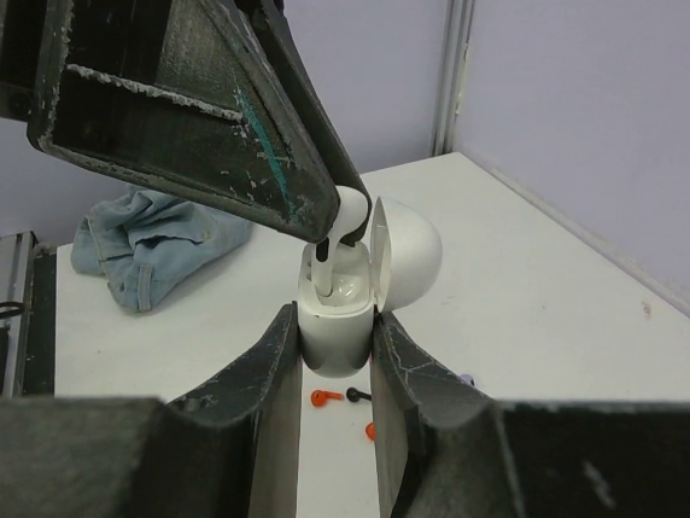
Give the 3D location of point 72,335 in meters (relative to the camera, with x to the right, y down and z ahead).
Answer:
(-0.320, 0.089, 0.549)

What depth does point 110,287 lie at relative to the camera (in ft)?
1.931

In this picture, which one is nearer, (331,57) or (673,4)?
(673,4)

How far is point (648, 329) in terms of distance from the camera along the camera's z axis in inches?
21.61

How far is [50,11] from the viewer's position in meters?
0.114

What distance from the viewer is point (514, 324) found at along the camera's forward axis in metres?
0.557

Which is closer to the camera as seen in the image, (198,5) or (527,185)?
(198,5)

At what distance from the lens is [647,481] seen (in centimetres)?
3.1

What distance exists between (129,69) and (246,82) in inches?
1.30

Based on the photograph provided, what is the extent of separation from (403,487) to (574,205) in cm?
71.1

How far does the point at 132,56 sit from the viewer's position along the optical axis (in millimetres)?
120

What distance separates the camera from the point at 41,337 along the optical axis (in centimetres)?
55.1

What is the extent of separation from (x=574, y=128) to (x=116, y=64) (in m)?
0.668

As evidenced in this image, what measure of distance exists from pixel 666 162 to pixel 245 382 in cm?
62.4

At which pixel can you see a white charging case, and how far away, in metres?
(337,331), 0.119 metres

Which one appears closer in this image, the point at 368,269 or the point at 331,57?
the point at 368,269

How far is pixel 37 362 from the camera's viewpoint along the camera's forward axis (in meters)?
0.522

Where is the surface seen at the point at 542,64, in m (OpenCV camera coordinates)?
(0.284, -0.279, 0.673)
